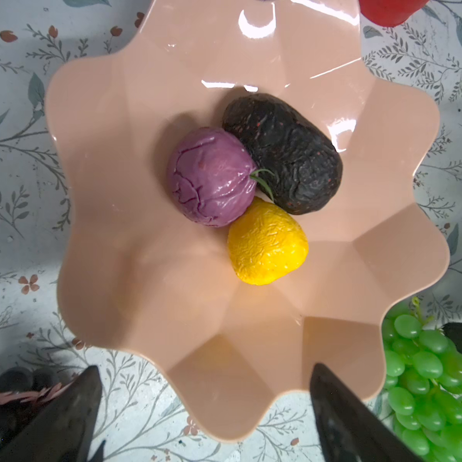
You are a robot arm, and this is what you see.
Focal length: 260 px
In the camera image, is it false that the dark avocado isn't on the purple fruit at x=210, y=176's right? Yes.
Going sideways from the left border of the picture to the purple fruit at x=210, y=176, would the path cross the dark avocado's horizontal position? No.
Using clock directions with 12 straight ahead, is the peach-pink fruit bowl at x=154, y=280 nearer 9 o'clock or 3 o'clock for someone in front of the camera facing it? 3 o'clock.
A curtain is raised over the photo from its bottom edge. Which of the dark avocado or the yellow lemon gets covered first? The yellow lemon.
